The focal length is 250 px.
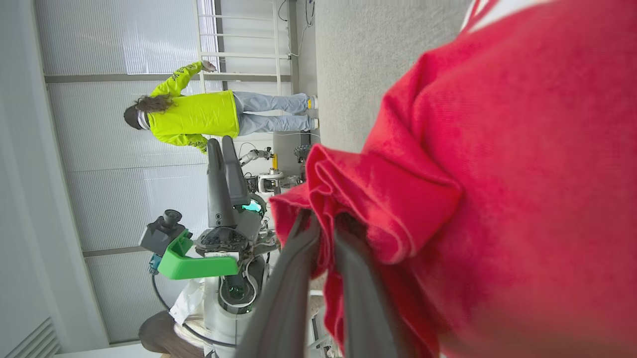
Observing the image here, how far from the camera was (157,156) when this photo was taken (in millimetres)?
2501

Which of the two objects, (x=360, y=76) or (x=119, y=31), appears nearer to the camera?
(x=360, y=76)

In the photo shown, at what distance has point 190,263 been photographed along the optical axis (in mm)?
226

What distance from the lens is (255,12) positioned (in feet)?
8.54

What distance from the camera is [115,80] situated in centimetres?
238.7

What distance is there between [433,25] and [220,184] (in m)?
0.21

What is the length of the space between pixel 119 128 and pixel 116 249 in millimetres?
1317

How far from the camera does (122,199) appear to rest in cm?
252.5

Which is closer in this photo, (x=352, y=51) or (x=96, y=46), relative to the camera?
(x=352, y=51)

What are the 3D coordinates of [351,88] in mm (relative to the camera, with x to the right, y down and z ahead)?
(37, -100, 271)

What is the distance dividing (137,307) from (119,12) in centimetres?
314.5

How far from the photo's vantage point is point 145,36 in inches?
93.05

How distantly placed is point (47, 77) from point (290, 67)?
2.49m

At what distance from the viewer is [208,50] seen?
8.255 feet

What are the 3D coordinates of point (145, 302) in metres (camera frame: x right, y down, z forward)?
(-1.983, 1.431, 2.735)

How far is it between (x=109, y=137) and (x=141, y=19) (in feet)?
4.01

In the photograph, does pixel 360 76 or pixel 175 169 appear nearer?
pixel 360 76

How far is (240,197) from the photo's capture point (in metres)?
0.25

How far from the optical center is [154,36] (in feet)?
7.82

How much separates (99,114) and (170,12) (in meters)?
1.25

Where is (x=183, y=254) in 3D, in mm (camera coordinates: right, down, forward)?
(-133, 76, 238)
